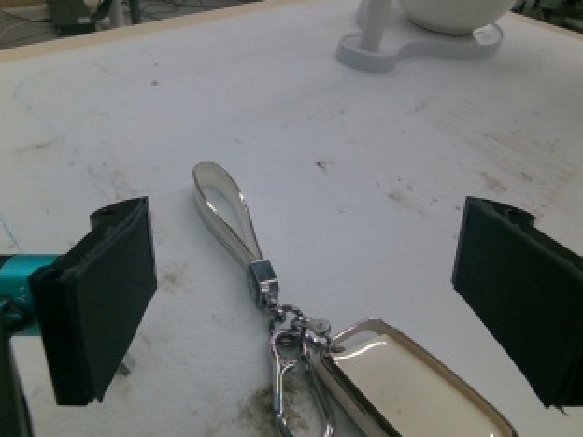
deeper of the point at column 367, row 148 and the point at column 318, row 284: point at column 367, row 148
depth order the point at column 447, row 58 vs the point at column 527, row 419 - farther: point at column 447, row 58
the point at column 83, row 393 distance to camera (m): 0.070
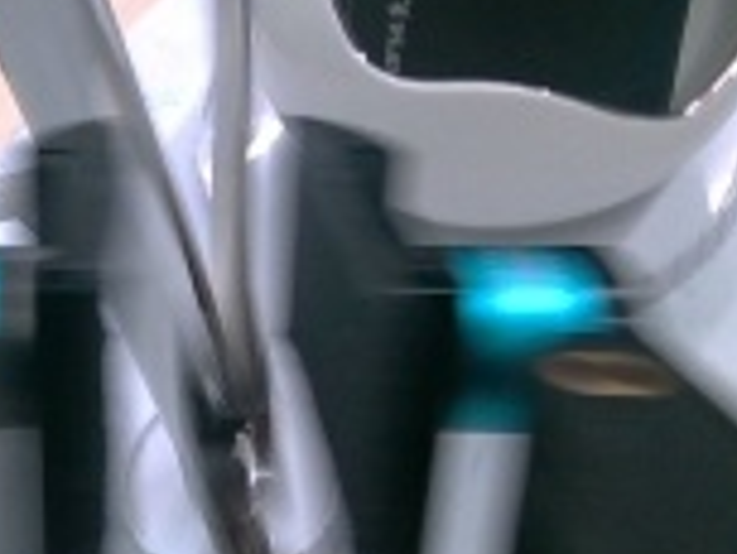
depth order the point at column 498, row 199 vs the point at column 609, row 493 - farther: point at column 498, row 199
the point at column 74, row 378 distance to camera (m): 0.080
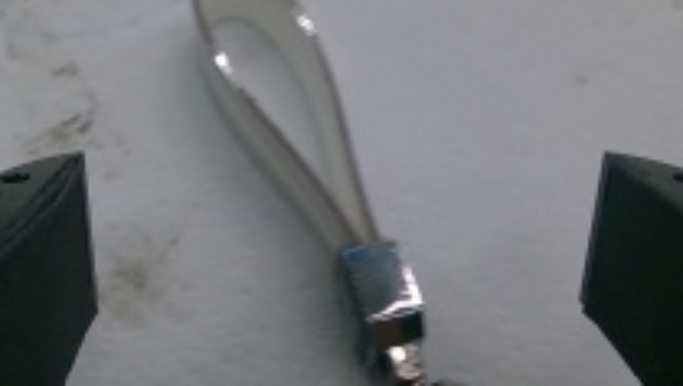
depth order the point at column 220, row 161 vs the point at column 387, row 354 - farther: point at column 220, row 161
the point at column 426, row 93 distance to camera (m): 0.155
